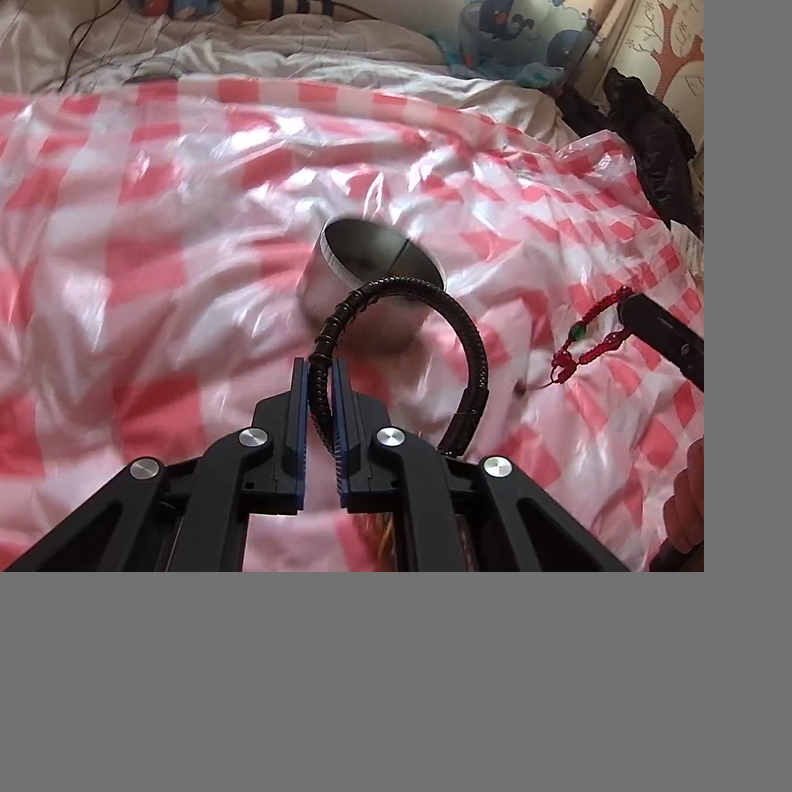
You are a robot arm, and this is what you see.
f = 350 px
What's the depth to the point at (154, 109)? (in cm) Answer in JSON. {"result_cm": 34.4}
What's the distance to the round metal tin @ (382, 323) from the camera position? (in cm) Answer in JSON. {"result_cm": 22.6}
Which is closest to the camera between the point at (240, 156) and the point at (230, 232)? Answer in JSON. {"result": "point at (230, 232)"}
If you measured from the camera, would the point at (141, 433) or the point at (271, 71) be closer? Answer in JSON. {"result": "point at (141, 433)"}
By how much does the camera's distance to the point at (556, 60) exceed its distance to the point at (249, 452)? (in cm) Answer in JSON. {"result_cm": 90.3}
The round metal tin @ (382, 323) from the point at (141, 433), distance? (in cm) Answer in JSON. {"result_cm": 16.3}
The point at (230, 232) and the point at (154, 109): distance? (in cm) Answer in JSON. {"result_cm": 24.5}
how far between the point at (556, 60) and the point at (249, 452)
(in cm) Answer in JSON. {"result_cm": 151.6}
